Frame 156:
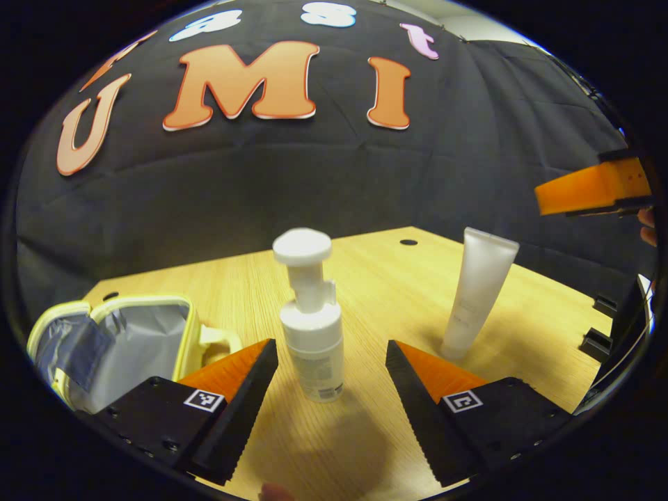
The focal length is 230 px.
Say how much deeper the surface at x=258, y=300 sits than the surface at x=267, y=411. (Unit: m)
0.222

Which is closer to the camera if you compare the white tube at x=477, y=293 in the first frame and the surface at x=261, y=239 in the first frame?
white tube at x=477, y=293 in the first frame

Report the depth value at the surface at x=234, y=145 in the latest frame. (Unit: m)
0.454

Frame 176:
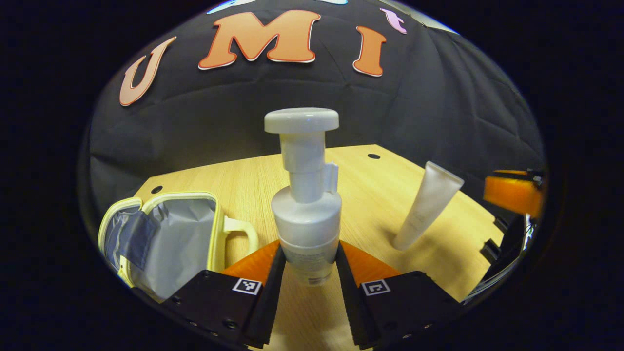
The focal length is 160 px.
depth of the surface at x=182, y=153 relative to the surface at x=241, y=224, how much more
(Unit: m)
0.213

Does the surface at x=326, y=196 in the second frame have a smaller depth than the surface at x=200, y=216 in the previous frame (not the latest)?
yes

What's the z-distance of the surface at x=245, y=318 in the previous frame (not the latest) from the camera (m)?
0.336

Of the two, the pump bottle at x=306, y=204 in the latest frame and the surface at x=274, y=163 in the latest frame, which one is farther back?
surface at x=274, y=163 in the latest frame

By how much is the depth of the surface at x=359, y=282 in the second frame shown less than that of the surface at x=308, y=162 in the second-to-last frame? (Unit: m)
0.484

